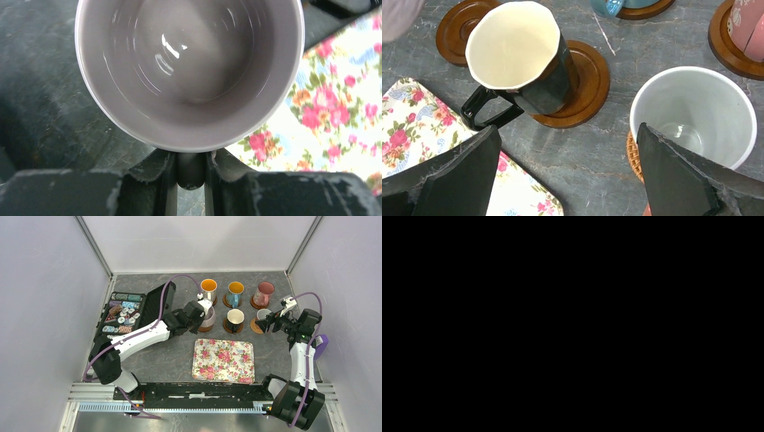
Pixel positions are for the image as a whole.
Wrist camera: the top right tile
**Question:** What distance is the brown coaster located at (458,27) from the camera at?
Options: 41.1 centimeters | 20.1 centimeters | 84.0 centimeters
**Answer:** 41.1 centimeters

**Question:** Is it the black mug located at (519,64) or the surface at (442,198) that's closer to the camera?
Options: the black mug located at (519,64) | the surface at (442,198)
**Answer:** the surface at (442,198)

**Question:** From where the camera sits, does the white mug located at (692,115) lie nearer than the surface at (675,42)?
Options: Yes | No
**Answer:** Yes

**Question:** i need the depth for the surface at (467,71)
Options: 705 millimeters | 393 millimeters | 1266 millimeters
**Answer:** 393 millimeters

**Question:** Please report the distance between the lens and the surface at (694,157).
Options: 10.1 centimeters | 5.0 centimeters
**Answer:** 10.1 centimeters

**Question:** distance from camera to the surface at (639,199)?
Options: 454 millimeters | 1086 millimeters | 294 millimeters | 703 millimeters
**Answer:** 294 millimeters

